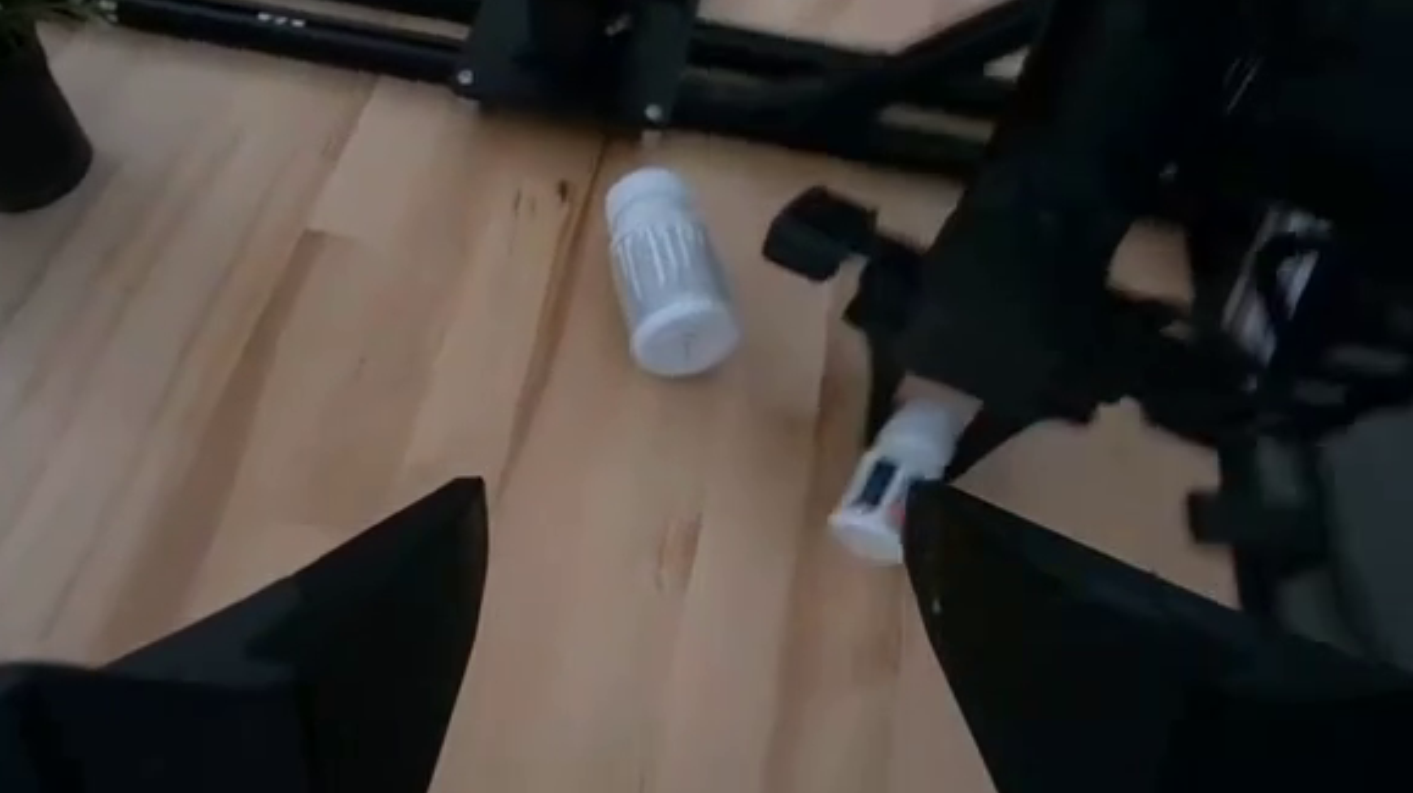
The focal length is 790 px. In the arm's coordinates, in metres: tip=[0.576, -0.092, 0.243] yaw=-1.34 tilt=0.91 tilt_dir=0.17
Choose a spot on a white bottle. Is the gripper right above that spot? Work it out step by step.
White bottle: at (672, 291)
Spot straight below the gripper: (618, 756)
Offset right in the image ≈ 0.019 m
Offset up in the image ≈ 0.180 m
Image right, in the arm's axes = (cos(yaw), sin(yaw)) = (cos(-1.34), sin(-1.34)) = (0.229, -0.973)
Image up, in the arm's axes = (-sin(yaw), cos(yaw)) = (0.973, 0.229)
Move = offset right × image right + offset up × image up = 0.019 × (0.229, -0.973) + 0.180 × (0.973, 0.229) = (0.179, 0.023) m
New position = tip + move = (0.576, -0.092) + (0.179, 0.023) = (0.755, -0.069) m
Distance to move = √(0.179² + 0.023²) = 0.180 m
Lined up (within 0.02 m)? 0.180 ≥ 0.02, so no
